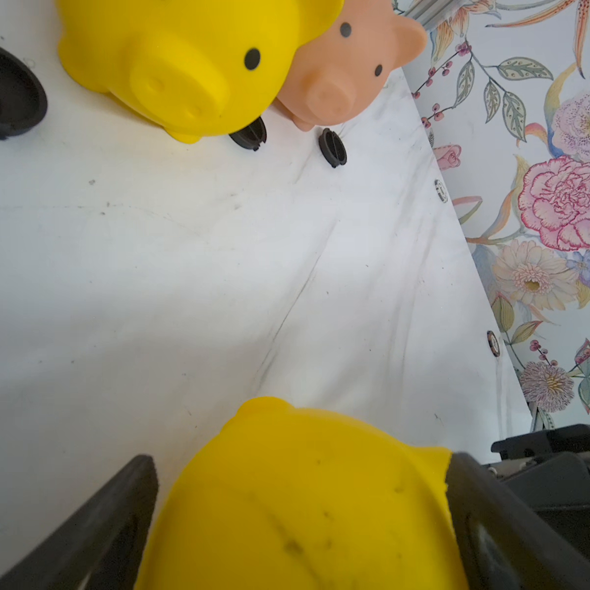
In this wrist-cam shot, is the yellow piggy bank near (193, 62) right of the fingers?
no

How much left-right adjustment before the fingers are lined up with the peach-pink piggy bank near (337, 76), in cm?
right by 2.3 cm

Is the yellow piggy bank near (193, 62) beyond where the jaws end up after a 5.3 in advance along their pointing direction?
no

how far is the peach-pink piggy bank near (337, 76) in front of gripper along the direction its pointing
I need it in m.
0.188 m

